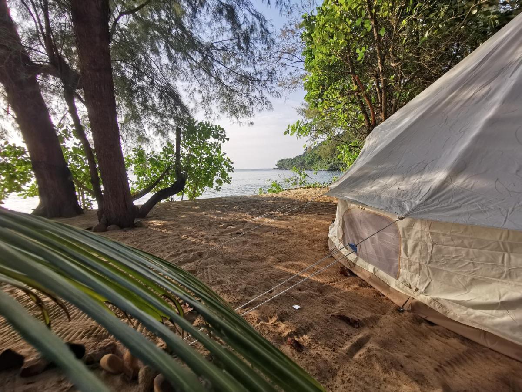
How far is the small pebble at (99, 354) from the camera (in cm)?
112.0
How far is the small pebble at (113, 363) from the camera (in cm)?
101.2
